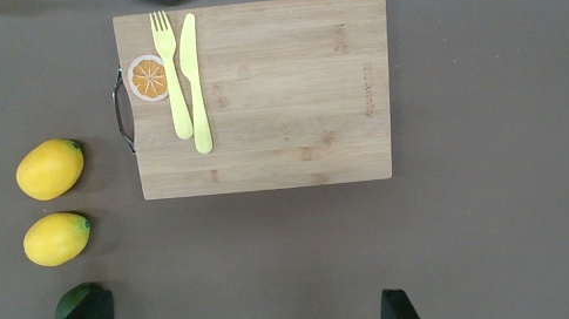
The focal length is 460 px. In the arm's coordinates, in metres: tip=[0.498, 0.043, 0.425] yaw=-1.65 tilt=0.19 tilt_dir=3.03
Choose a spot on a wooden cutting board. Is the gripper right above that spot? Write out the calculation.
Wooden cutting board: at (285, 93)
Going straight down, the gripper lands at: (270, 87)
Gap right in the image ≈ 0.019 m
Gap up in the image ≈ -0.008 m
Image right, in the arm's axes = (cos(yaw), sin(yaw)) = (cos(-1.65), sin(-1.65)) = (-0.079, -0.997)
Image up, in the arm's axes = (-sin(yaw), cos(yaw)) = (0.997, -0.079)
Move = gap right × image right + gap up × image up = 0.019 × (-0.079, -0.997) + (-0.008) × (0.997, -0.079) = (-0.009, -0.018) m
New position = tip + move = (0.498, 0.043) + (-0.009, -0.018) = (0.489, 0.025) m
Length of the move = √((-0.009)² + (-0.018)²) = 0.02012 m
Lined up (within 0.02 m)? 0.02012 ≥ 0.02, so no
